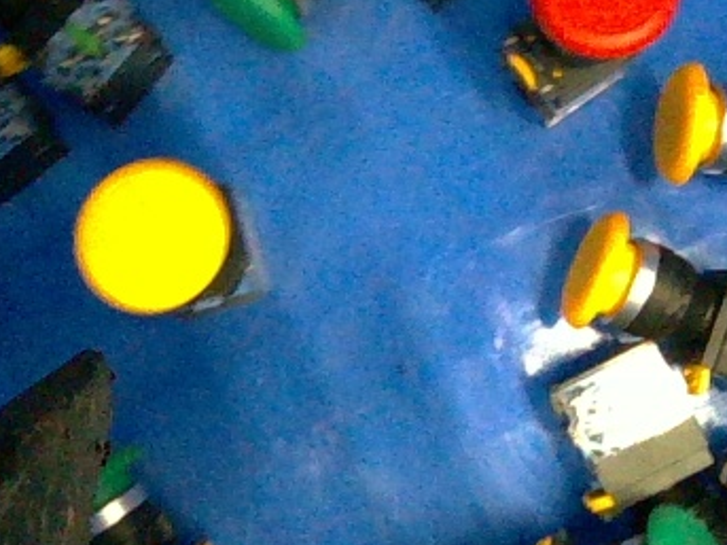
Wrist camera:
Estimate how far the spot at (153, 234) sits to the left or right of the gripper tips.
6.4 centimeters to the left
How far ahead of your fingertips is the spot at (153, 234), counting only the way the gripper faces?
9.7 centimeters
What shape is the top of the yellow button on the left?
It is round.
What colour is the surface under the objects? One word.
Blue
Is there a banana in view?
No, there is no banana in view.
